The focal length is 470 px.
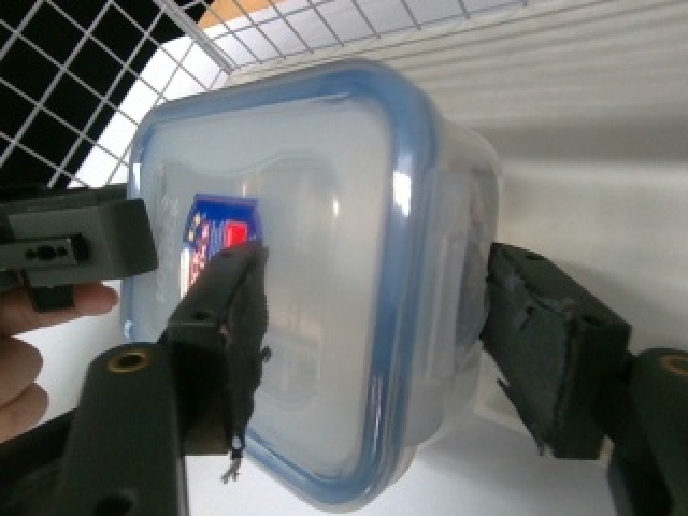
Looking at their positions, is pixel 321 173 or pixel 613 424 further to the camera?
pixel 321 173

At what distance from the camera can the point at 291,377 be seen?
9.9 centimetres

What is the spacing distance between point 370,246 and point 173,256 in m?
0.096

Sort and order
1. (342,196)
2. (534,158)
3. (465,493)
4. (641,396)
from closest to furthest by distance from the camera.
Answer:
1. (641,396)
2. (342,196)
3. (465,493)
4. (534,158)

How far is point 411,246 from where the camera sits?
3.00 inches

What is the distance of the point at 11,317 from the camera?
19.9 centimetres

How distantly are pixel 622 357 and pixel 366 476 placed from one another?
0.048 m

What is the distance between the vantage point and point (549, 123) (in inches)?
6.22

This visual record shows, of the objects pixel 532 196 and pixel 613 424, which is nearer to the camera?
pixel 613 424

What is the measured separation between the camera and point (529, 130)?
0.161m

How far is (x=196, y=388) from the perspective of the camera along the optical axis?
0.070 m

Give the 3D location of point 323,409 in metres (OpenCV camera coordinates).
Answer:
(-0.004, 0.030, 0.092)

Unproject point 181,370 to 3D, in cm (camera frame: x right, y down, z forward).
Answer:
(-2.4, 1.7, 7.0)

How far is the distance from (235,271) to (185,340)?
2.0 centimetres

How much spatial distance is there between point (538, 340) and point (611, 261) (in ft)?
0.201

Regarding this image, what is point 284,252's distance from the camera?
3.91 inches

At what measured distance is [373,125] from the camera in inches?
3.20
